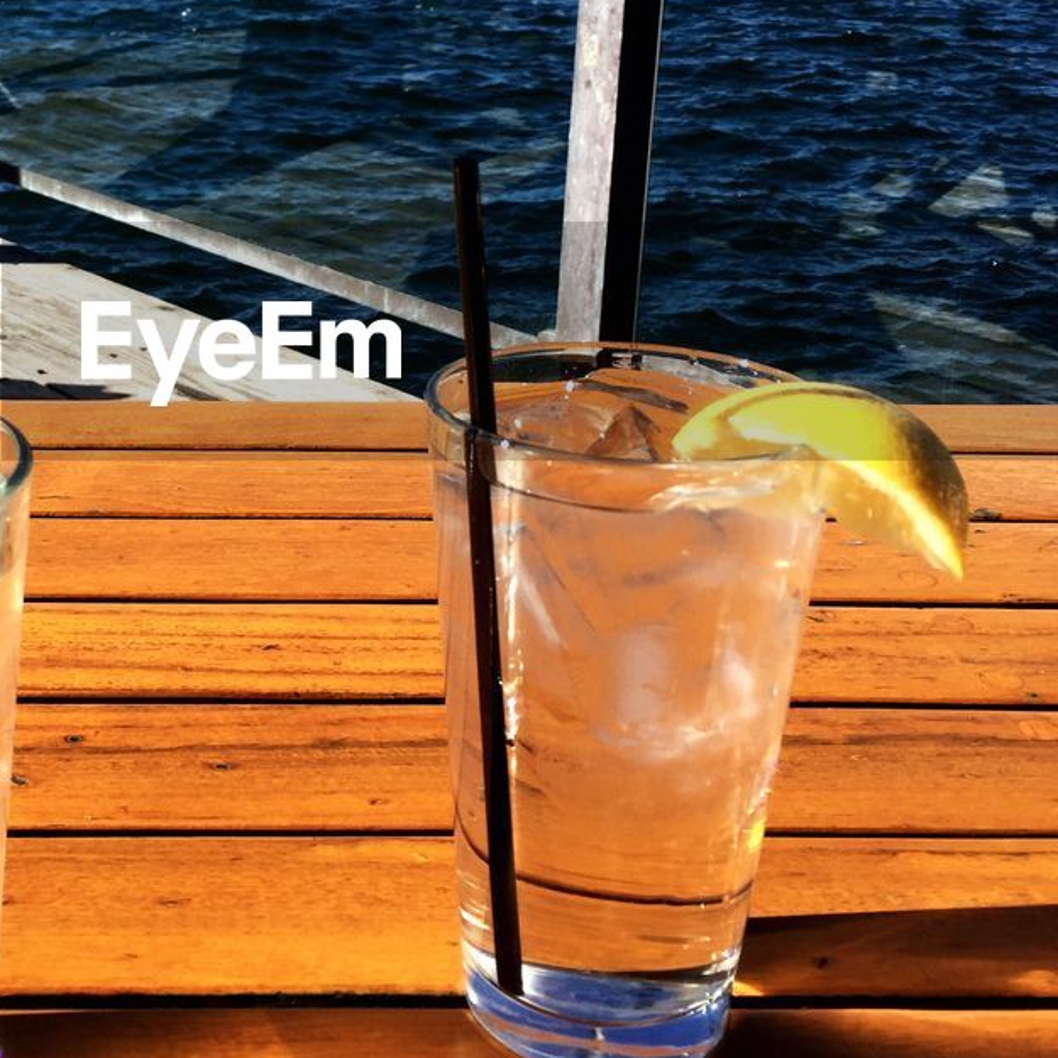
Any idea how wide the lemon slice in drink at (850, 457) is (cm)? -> 2.5 cm or so.
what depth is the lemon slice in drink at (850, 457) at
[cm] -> The depth is 44.8 cm.
